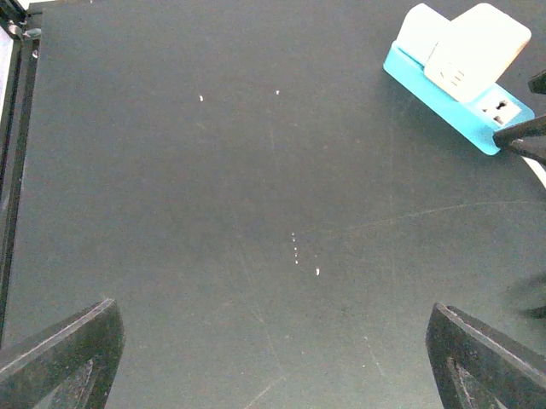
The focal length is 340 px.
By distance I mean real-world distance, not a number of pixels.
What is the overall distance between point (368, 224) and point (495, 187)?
0.14 meters

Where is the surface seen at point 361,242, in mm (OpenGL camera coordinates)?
(80, -39, -310)

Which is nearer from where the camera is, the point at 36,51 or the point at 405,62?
the point at 405,62

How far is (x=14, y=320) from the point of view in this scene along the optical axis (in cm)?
28.5

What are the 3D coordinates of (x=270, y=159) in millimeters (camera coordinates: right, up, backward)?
(-5, 42, -343)

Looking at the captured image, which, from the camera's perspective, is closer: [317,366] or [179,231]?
[317,366]

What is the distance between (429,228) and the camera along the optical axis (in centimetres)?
31.5

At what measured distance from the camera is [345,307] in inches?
11.38

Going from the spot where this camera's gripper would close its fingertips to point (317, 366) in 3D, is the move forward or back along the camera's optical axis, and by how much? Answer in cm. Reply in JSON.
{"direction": "forward", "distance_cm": 17.6}

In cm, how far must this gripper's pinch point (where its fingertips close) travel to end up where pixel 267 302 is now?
20.3

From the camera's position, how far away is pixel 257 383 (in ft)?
0.88

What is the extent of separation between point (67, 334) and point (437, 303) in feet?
0.96

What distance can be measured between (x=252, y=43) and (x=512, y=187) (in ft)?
1.07

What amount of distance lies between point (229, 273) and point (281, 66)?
9.66 inches

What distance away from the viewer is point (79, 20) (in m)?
0.42

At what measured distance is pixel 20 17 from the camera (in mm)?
438

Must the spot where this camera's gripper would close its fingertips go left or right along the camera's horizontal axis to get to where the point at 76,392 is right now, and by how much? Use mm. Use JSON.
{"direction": "left", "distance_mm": 49}

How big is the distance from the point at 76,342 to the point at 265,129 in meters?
0.31

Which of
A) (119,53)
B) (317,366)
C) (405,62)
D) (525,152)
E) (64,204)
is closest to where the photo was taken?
(317,366)

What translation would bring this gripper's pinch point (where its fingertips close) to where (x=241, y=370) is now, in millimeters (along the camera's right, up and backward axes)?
(-29, -107, -175)

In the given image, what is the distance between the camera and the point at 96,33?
412 mm

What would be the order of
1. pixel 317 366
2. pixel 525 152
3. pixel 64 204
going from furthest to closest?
pixel 64 204 → pixel 525 152 → pixel 317 366

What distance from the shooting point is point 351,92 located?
376 mm

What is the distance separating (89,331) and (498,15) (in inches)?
14.99

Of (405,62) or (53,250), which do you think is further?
(405,62)

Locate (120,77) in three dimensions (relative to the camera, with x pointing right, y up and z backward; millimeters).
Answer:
(-180, 142, -385)

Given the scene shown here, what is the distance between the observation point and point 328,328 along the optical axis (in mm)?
282
